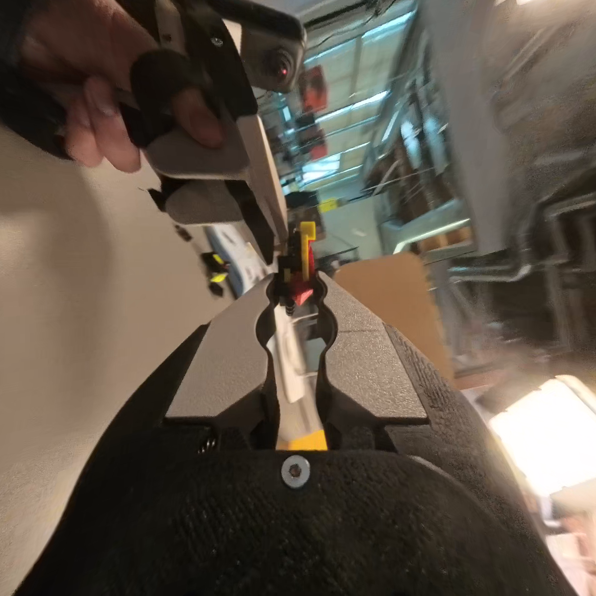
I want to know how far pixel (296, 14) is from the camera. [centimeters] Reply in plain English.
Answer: Pixel (296, 14) is at a depth of 249.6 cm.
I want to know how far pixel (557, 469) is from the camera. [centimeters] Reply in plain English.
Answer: Pixel (557, 469) is at a depth of 64.7 cm.
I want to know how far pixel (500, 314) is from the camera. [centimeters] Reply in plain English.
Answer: Pixel (500, 314) is at a depth of 327.0 cm.
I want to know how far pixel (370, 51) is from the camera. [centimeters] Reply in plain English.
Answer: Pixel (370, 51) is at a depth of 381.7 cm.
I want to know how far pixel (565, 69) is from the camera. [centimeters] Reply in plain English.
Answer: Pixel (565, 69) is at a depth of 179.8 cm.
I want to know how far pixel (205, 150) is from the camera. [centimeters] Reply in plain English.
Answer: Pixel (205, 150) is at a depth of 13.1 cm.
